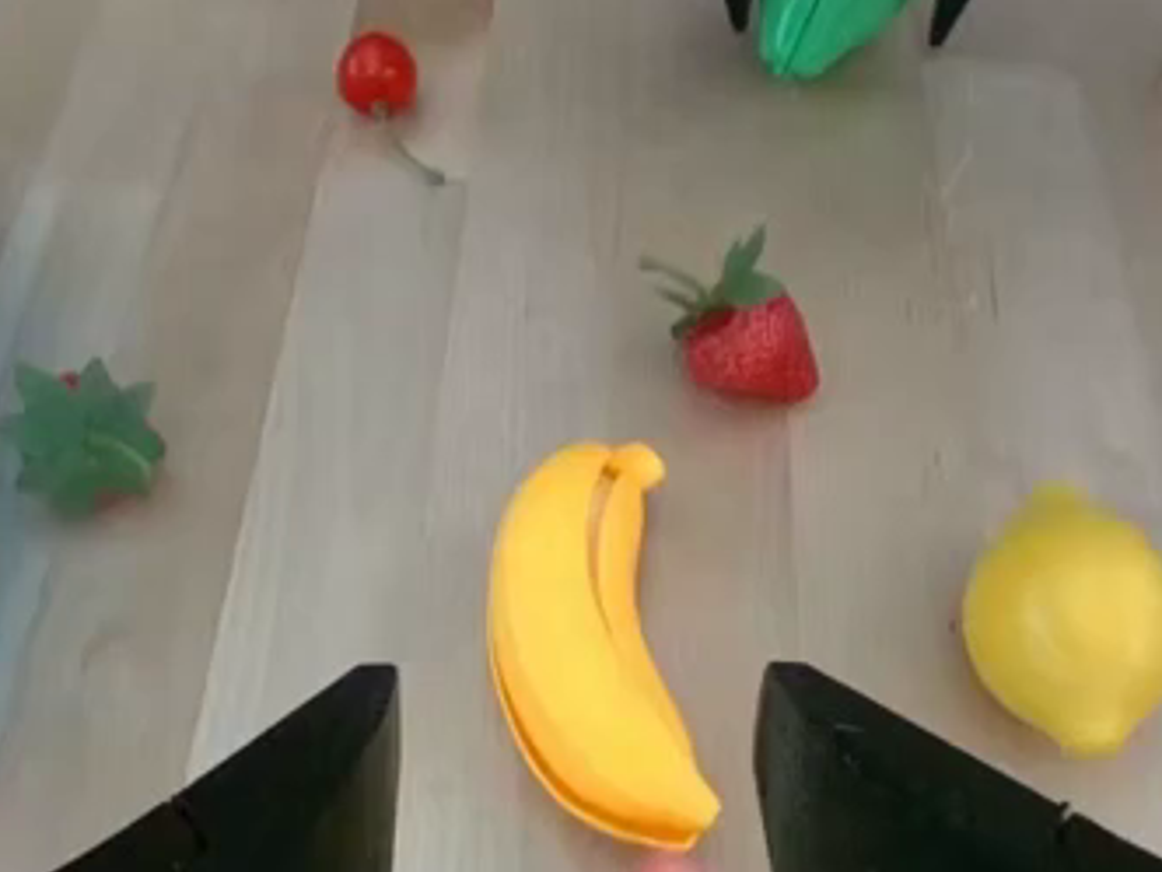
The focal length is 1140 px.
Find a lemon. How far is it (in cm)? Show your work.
Location: (1076, 600)
Endpoints: (1008, 710), (1146, 537)
Apparent size = sqrt((1146 - 1008)^2 + (710 - 537)^2) = 221 px
Physical size ≈ 4.5 cm
Distance from the camera = focal length * physical size / apparent size = 1140 * 4.5 / 221 = 23.2 cm
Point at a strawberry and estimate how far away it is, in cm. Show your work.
Location: (740, 330)
Endpoints: (683, 346), (792, 300)
Apparent size = sqrt((792 - 683)^2 + (346 - 300)^2) = 118 px
Physical size ≈ 2.9 cm
Distance from the camera = focal length * physical size / apparent size = 1140 * 2.9 / 118 = 28.0 cm
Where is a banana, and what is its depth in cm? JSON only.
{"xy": [593, 719], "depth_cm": 23.0}
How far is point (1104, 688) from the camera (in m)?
0.23
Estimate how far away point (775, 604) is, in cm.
27.1
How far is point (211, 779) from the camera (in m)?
0.08
